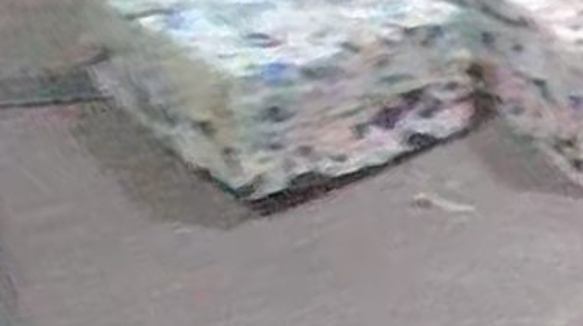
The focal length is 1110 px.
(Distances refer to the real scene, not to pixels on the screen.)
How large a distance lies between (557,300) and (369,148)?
153 millimetres

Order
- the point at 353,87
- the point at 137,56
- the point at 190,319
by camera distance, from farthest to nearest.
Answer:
the point at 137,56 → the point at 353,87 → the point at 190,319

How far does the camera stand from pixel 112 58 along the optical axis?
28.85 inches

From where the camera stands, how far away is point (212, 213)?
0.654 meters

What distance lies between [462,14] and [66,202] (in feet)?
0.878

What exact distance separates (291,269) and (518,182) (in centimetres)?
15.6

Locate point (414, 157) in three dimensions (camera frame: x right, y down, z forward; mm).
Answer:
(76, -3, 678)

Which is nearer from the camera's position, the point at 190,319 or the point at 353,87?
the point at 190,319

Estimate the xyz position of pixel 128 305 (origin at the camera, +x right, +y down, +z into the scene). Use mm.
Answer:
(-85, 75, 587)

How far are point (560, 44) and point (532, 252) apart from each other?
0.123 m

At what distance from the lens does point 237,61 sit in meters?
0.611

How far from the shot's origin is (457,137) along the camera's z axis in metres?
0.696

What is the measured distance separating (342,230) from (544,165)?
13.7 centimetres

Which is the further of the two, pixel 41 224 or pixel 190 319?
pixel 41 224

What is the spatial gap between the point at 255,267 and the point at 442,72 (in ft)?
0.572

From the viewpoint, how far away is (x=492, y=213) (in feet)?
2.085

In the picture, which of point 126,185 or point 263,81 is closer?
point 263,81

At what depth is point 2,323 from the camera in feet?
1.761

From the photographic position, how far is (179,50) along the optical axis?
650 millimetres

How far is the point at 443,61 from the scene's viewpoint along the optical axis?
670mm

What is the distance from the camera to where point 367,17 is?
0.659 m

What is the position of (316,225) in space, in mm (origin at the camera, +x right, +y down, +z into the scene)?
(14, 36, 637)

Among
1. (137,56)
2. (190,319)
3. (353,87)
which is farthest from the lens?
(137,56)
